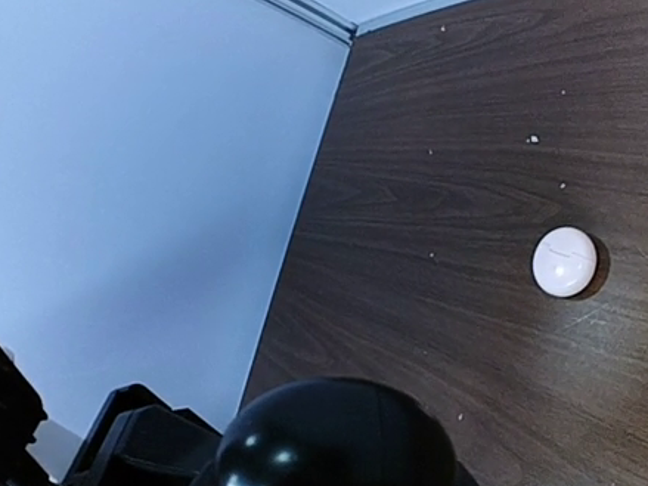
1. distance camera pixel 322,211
The depth is 25.3 in.
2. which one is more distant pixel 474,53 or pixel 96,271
Farther: pixel 96,271
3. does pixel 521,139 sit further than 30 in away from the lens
no
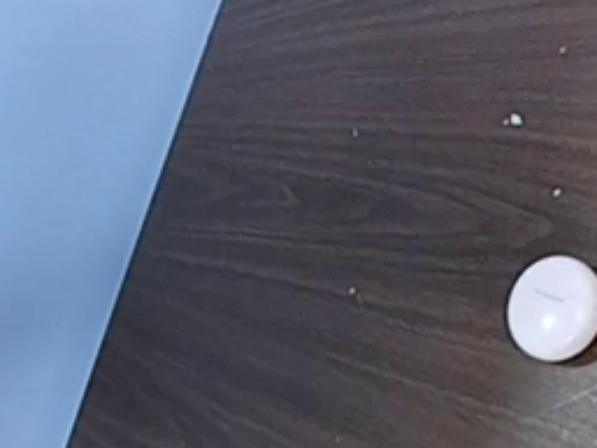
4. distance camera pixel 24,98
The depth is 26.1 in.
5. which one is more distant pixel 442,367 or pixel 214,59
Farther: pixel 214,59
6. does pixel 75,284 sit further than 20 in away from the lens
yes
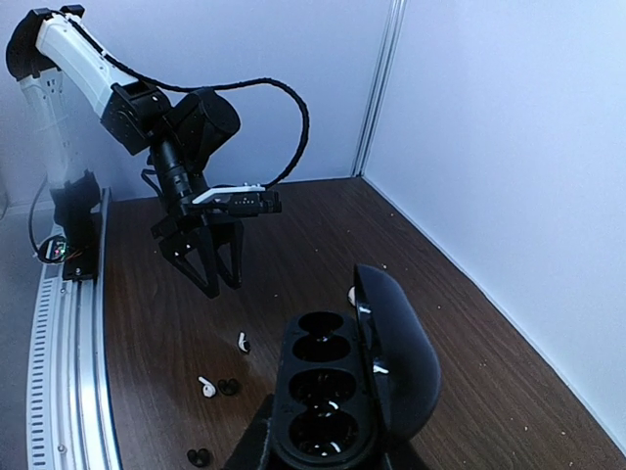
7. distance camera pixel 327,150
The depth is 37.1 in.
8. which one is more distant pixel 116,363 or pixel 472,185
Farther: pixel 472,185
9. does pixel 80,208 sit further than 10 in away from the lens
yes
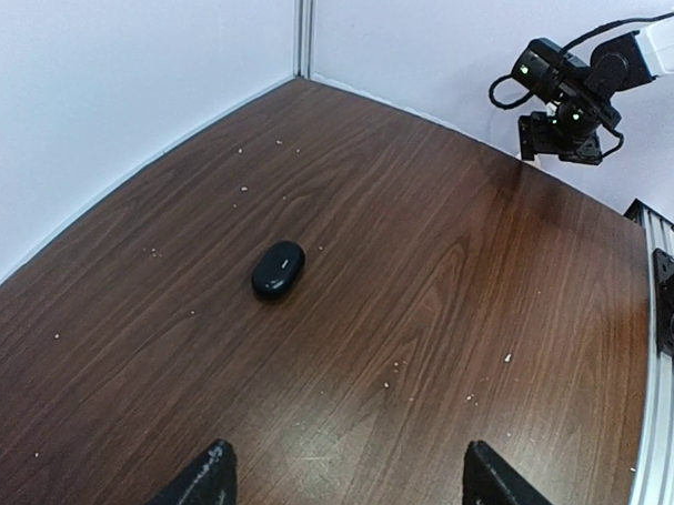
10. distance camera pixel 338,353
The depth is 12.6 in.
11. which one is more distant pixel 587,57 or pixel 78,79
Farther: pixel 587,57
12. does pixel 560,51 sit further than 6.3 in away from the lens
yes
